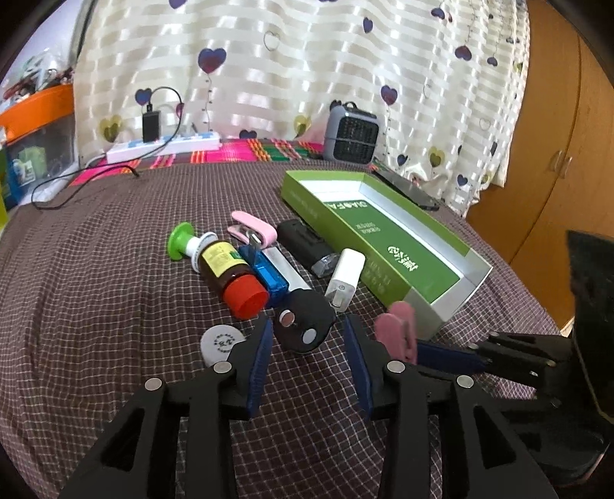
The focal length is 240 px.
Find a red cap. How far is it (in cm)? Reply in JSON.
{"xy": [246, 297], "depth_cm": 14.3}
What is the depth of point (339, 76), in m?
0.458
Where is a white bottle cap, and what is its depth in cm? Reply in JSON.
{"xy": [218, 340], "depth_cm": 12.4}
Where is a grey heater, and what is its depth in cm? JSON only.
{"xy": [352, 130], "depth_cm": 42.2}
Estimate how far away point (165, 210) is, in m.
0.237
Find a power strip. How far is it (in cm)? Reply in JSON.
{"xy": [207, 141], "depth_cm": 41.1}
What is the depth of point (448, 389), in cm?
6.4
